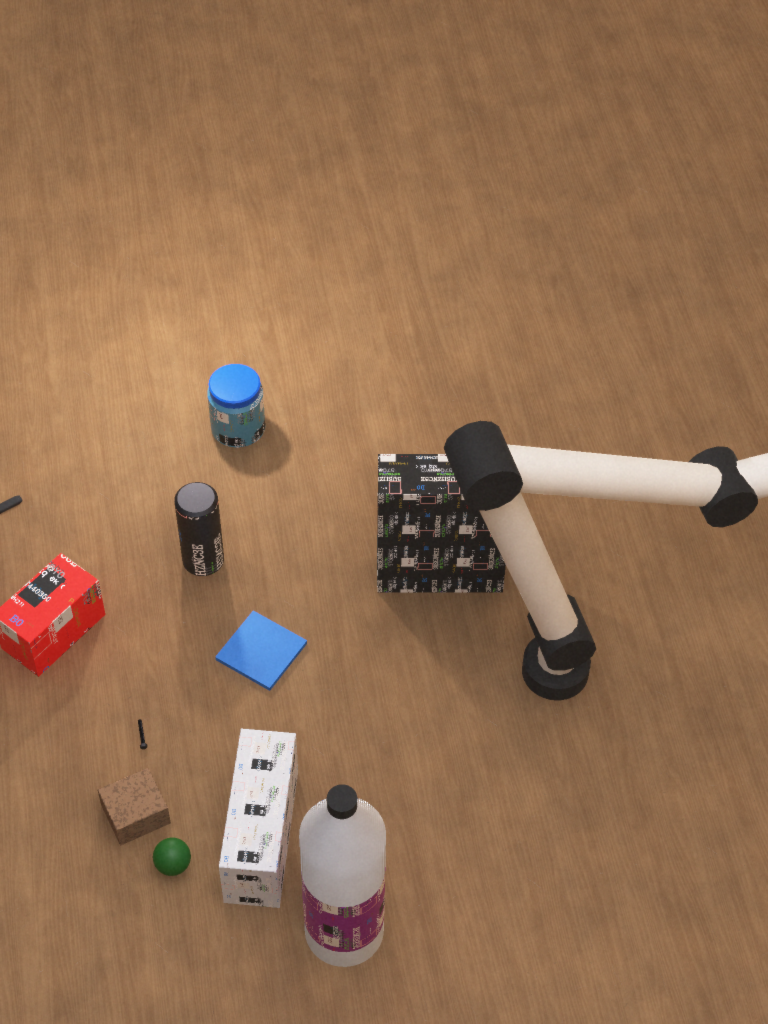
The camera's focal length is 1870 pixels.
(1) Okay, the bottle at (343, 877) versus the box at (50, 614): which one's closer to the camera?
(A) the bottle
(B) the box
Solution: (A)
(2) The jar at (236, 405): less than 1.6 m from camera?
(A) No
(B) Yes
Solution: (A)
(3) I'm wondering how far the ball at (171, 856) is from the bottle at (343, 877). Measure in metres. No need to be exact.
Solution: 0.3 m
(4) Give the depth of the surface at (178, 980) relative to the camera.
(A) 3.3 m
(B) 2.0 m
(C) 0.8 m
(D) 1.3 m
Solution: (B)
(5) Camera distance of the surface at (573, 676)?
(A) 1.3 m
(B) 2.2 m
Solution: (B)
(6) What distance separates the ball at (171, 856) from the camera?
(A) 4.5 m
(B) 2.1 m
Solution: (B)
